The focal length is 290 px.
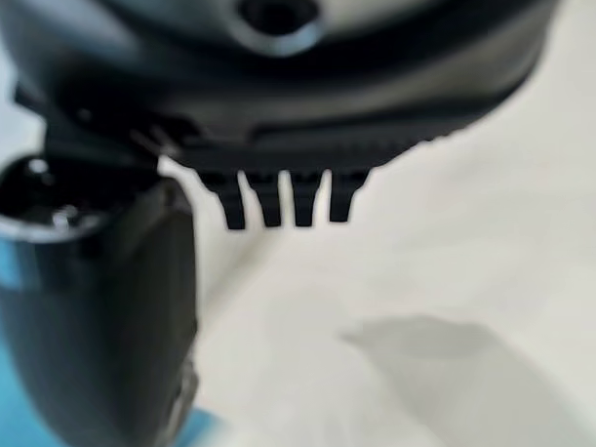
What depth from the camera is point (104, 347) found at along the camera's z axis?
0.07 m

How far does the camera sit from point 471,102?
0.197 feet

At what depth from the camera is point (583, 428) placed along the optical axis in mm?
169

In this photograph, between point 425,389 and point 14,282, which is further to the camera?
point 425,389

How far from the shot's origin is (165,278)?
0.07 meters

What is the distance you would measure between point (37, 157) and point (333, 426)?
288 millimetres

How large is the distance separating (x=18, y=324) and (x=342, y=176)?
95 millimetres

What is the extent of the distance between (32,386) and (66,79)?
0.07 metres

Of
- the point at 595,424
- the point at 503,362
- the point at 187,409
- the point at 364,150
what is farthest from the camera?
the point at 503,362

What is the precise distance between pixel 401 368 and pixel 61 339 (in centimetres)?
26.1

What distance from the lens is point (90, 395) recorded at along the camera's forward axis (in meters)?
0.07

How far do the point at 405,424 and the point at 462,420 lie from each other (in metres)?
0.04

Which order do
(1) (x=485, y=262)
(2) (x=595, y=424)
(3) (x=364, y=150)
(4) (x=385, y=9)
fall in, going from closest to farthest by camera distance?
(4) (x=385, y=9) → (3) (x=364, y=150) → (2) (x=595, y=424) → (1) (x=485, y=262)

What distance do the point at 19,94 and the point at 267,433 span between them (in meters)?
0.33

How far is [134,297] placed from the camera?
67 millimetres

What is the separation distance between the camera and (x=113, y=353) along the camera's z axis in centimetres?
6.8

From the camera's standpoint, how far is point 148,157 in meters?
0.07

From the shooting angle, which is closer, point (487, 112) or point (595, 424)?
point (487, 112)

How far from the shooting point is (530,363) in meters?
0.21

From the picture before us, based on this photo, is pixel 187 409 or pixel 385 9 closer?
pixel 385 9

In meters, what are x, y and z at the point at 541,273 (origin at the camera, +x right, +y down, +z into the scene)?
(0.202, 0.042, 0.242)

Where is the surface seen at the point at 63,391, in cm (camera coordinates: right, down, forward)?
(-5.6, 4.0, 6.9)

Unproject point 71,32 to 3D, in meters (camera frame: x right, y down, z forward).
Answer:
(-0.035, -0.029, 0.046)
